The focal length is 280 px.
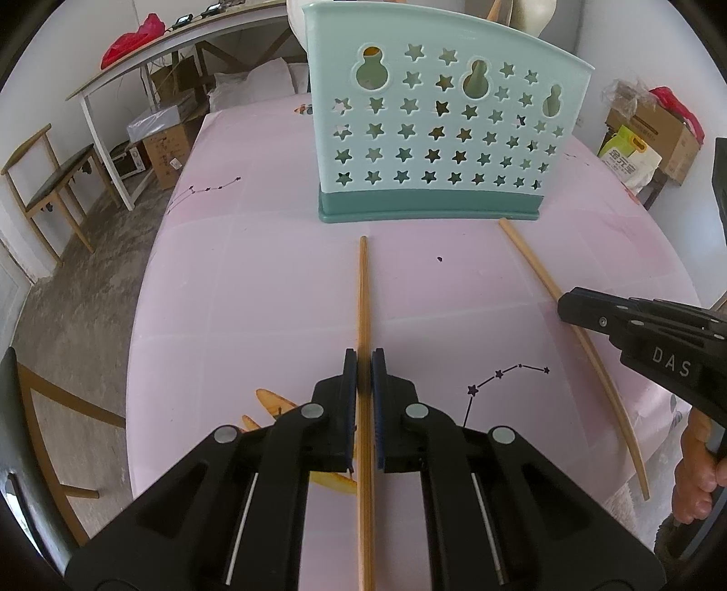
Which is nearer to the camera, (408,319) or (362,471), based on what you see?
(362,471)

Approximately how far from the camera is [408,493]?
0.094 m

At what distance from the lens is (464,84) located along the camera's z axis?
0.115 m

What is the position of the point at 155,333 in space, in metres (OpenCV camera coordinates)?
(-0.128, 0.027, 0.133)

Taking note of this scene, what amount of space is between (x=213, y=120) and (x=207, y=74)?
1.781 m

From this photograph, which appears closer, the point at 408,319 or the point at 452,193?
the point at 408,319

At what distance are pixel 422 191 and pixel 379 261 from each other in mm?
58

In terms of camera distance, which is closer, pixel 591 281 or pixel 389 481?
pixel 389 481

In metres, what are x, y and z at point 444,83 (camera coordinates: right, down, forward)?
(0.042, -0.110, 0.115)

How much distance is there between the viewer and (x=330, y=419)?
0.076m

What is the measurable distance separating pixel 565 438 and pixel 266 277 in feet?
0.633

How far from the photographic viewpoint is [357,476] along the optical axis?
0.323 ft

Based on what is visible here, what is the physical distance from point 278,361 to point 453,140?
0.521 ft

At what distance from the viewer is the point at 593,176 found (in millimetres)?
282

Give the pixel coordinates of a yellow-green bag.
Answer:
[629,157]

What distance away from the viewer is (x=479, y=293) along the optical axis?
0.155m

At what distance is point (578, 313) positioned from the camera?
0.128m

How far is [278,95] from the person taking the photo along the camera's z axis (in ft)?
3.613
